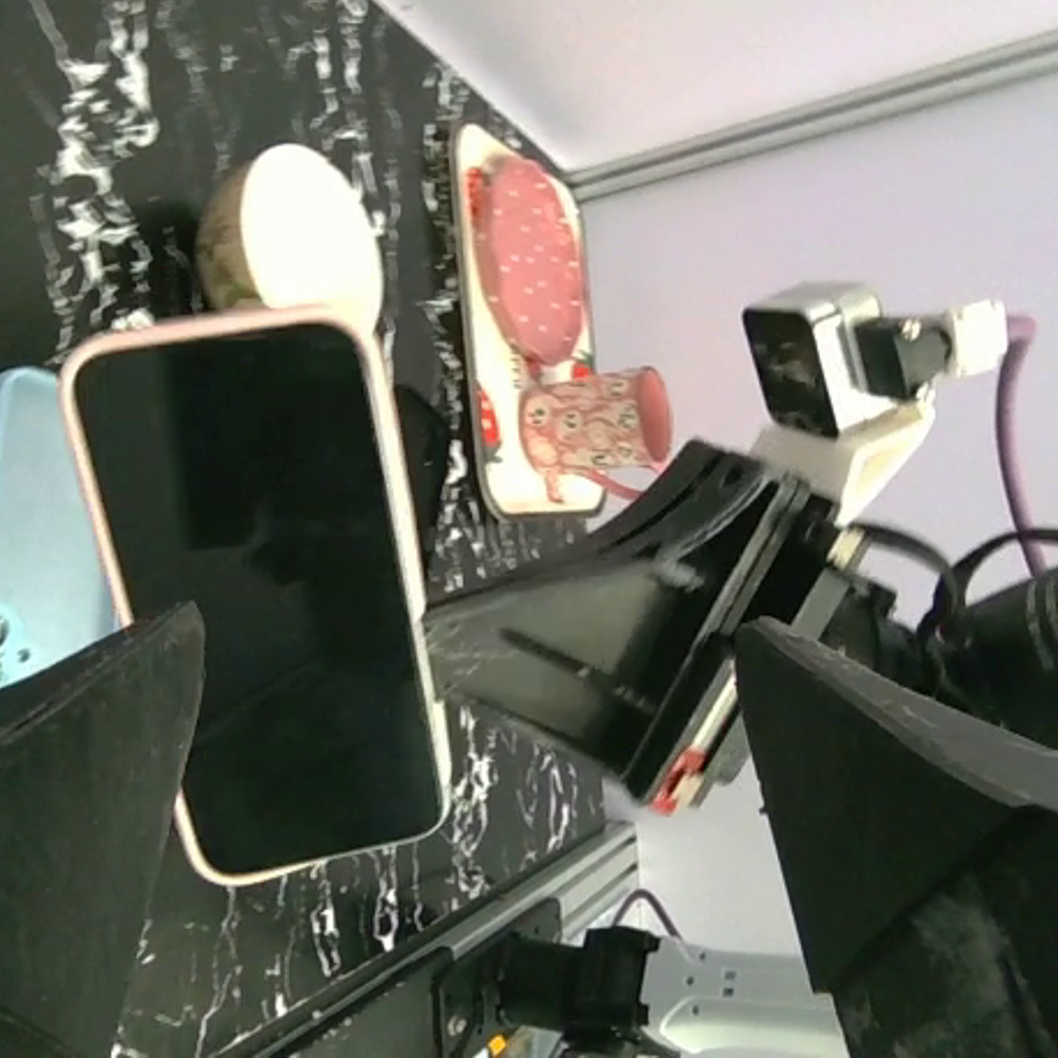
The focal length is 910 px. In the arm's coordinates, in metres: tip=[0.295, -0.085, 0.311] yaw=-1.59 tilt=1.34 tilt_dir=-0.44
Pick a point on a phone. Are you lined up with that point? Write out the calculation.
Phone: pixel (237, 445)
Going straight down, the gripper lands: left of the image
Error right in the image: about 0.020 m
Error up in the image: about 0.048 m
Image right, in the arm's axes = (cos(yaw), sin(yaw)) = (cos(-1.59), sin(-1.59)) = (-0.019, -1.000)
Image up, in the arm's axes = (-sin(yaw), cos(yaw)) = (1.000, -0.019)
Move = error right * image right + error up * image up = 0.020 * (-0.019, -1.000) + 0.048 * (1.000, -0.019) = (0.048, -0.021) m
Goal = tip + move = (0.295, -0.085) + (0.048, -0.021) = (0.343, -0.106) m
Distance to move = sqrt(0.048^2 + (-0.021)^2) = 0.052 m
Lined up (within 0.02 m)? 0.052 >= 0.02, so no
